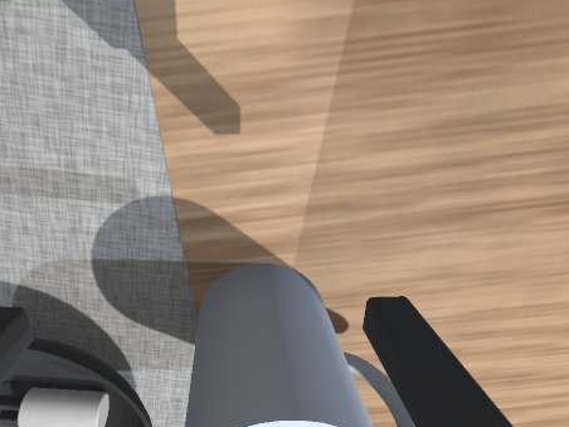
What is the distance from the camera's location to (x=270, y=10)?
16.6 centimetres

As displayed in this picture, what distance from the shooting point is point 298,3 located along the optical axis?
0.546 ft

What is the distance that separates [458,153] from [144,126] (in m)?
0.156

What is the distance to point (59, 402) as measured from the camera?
0.656 feet

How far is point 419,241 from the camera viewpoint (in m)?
0.216

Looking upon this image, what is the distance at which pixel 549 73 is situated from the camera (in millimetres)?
193

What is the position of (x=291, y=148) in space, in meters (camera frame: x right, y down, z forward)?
(0.002, -0.031, 0.187)

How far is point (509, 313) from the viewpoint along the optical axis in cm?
24.2

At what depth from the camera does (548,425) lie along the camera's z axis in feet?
0.940

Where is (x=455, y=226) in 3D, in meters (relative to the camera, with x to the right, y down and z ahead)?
(0.092, 0.008, 0.215)

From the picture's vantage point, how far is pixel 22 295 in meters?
0.195
